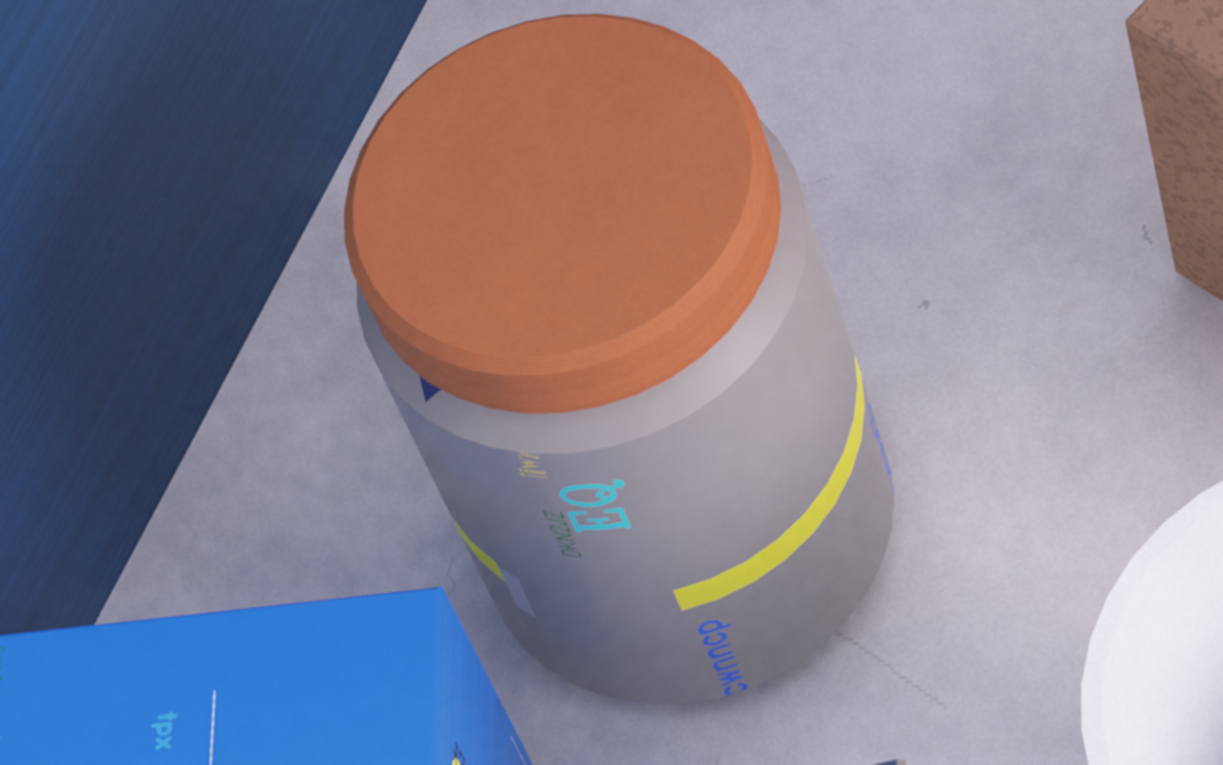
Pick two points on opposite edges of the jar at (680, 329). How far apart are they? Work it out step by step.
Actual span ≈ 7.1 cm
Edge pixels: (422, 458), (824, 259)
Span in the image = √((824 − 422)² + (458 − 259)²) = 449 px
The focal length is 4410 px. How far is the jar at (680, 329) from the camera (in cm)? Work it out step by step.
Depth = focal length × actual span / span in the image = 4410 × 7.1 / 449 = 69.7 cm
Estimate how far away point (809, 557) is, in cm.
71.8
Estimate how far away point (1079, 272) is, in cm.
77.3
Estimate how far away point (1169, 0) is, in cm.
70.6
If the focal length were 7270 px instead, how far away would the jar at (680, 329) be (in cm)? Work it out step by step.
Depth = focal length × actual span / span in the image = 7270 × 7.1 / 449 = 115.0 cm
